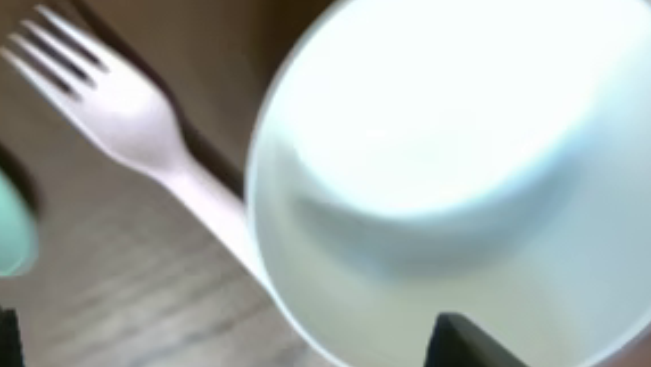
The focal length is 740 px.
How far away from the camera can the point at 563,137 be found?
235mm

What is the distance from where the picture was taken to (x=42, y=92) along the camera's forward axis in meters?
0.21

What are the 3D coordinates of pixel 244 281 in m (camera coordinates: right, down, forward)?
(-0.026, 0.031, 0.238)

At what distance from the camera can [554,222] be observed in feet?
0.79

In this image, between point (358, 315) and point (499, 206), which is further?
point (499, 206)

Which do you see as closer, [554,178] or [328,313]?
[328,313]

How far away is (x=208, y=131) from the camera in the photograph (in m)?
0.22

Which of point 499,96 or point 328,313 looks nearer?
point 328,313

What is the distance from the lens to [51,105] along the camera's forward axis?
20.8 cm

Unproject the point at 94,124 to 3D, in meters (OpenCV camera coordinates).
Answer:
(-0.068, -0.017, 0.209)

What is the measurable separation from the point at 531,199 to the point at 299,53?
0.349 ft

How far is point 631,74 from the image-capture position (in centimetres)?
21.1

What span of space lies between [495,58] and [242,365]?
0.13m

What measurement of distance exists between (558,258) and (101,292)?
0.14 meters

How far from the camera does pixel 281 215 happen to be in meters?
0.20

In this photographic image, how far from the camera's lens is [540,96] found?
230 millimetres

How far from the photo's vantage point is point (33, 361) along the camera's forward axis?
9.31 inches

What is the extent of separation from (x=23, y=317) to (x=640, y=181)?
18.8 centimetres

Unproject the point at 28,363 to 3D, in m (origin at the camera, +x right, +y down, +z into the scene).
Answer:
(-0.097, 0.059, 0.236)

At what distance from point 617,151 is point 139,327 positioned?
0.15 m

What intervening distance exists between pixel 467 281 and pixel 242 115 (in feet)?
0.28
